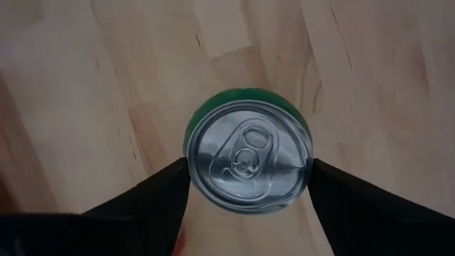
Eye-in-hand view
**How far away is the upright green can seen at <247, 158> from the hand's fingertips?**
0.5 in

